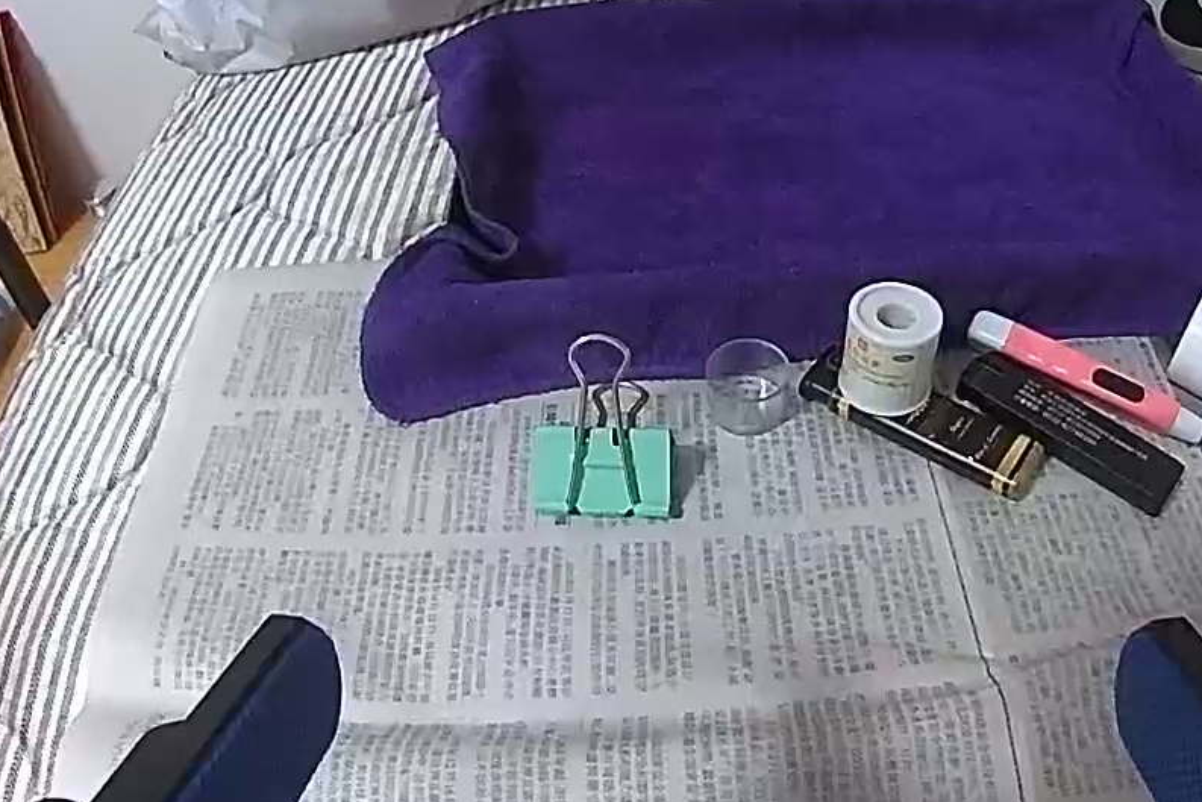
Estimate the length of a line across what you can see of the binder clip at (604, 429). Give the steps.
Actual span ≈ 4.1 cm
Edge pixels: (535, 429), (666, 429)
Span in the image = 666 - 535 = 131 px
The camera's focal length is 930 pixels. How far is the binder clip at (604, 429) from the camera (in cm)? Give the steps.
Depth = focal length * actual span / span in the image = 930 * 4.1 / 131 = 29.1 cm
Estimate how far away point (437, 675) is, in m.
0.237
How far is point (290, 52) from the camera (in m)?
0.464
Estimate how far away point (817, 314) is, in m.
0.305
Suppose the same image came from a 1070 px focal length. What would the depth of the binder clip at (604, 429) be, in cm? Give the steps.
Depth = focal length * actual span / span in the image = 1070 * 4.1 / 131 = 33.5 cm
